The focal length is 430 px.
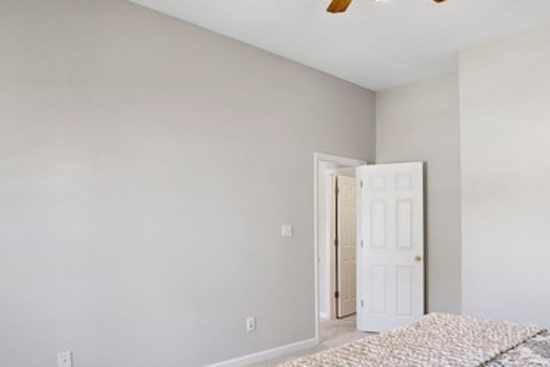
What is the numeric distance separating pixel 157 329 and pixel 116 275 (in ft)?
1.72

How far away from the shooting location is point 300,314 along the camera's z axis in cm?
422

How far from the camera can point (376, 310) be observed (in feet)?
15.4

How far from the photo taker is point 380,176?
4.85 meters

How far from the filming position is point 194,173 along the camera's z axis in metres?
3.67

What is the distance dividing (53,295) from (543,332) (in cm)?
300

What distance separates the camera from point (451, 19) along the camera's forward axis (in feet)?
11.0

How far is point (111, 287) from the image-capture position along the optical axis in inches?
126

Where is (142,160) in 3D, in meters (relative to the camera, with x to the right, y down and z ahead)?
(-0.96, -0.15, 3.44)

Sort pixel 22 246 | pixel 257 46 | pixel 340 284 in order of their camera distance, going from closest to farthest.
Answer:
pixel 22 246
pixel 257 46
pixel 340 284

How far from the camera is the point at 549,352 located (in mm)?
1679

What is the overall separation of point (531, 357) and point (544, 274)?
191cm

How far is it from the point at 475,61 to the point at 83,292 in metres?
3.73

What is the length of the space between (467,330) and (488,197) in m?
1.92

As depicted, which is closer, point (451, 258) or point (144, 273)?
point (144, 273)

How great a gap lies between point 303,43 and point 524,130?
2.09m

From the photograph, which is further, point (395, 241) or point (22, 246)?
point (395, 241)

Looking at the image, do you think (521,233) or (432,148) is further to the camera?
(432,148)

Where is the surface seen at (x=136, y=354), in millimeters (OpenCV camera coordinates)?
(-1005, 1282, 3256)

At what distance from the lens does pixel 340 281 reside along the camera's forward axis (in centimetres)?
561

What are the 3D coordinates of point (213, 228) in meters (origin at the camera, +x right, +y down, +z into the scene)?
(-0.50, 0.40, 3.73)

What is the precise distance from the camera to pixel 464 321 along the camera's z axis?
2231 millimetres

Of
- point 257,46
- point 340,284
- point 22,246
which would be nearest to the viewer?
point 22,246
